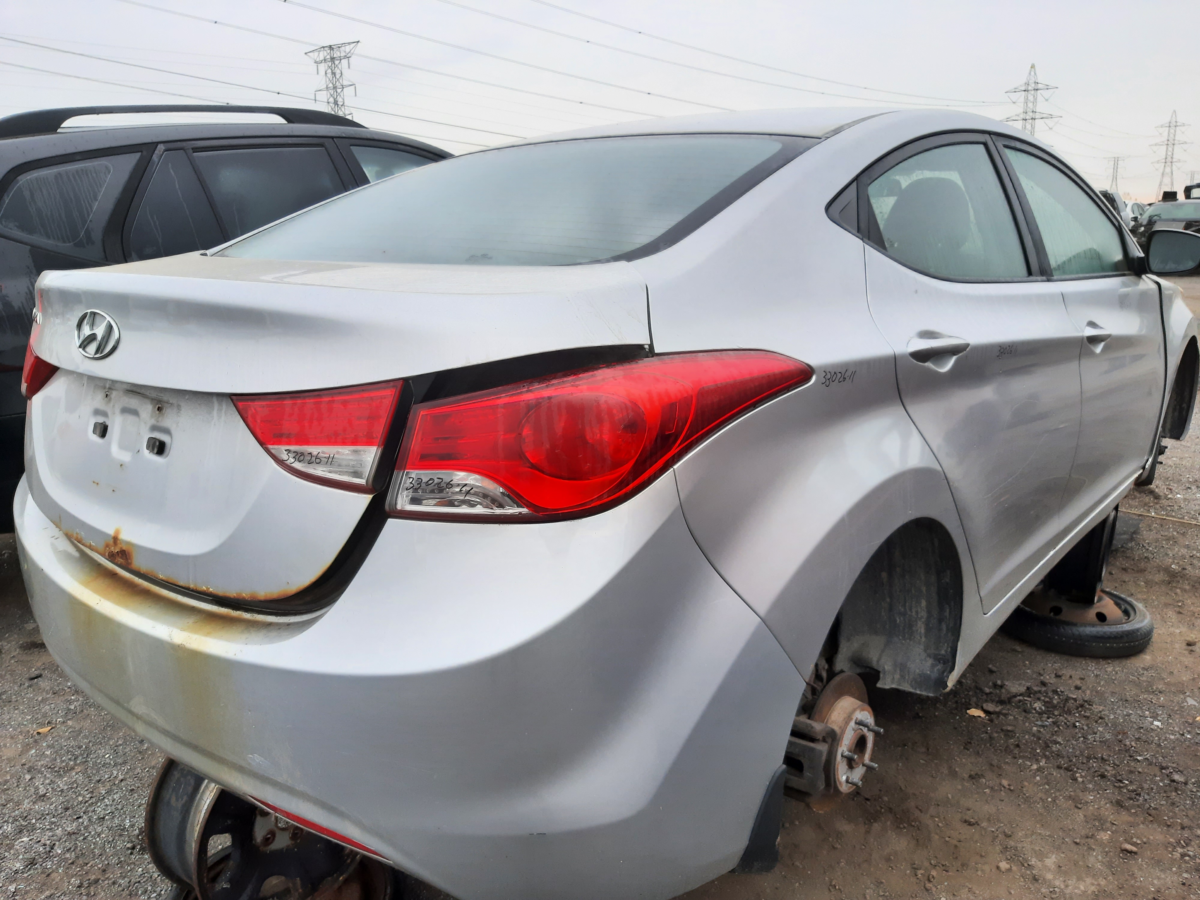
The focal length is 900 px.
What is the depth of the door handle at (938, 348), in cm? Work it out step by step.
Endpoints: (909, 356), (968, 341)
Physical size ≈ 10.3 cm
Size in the image = √((968 - 909)² + (356 - 341)²) = 61 px
Depth = focal length · physical size / size in the image = 900 · 10.3 / 61 = 152.0 cm
